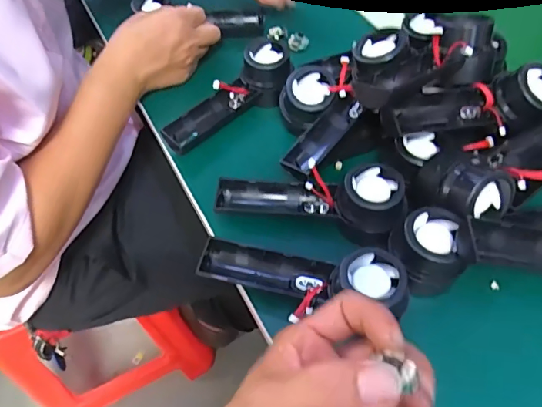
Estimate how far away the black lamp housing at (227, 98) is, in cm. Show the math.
Edges: (176, 154), (287, 45)
True size ~ 16.6 cm
Size in the image = sqrt((287 - 176)**2 + (154 - 45)**2) = 156 px
Focal length ~ 460 px
Depth = focal length * true size / size in the image = 460 * 16.6 / 156 = 48.9 cm
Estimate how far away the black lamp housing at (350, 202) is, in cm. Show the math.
Edges: (216, 194), (407, 207)
True size ~ 16.9 cm
Size in the image = sqrt((407 - 216)**2 + (207 - 194)**2) = 191 px
Depth = focal length * true size / size in the image = 460 * 16.9 / 191 = 40.7 cm
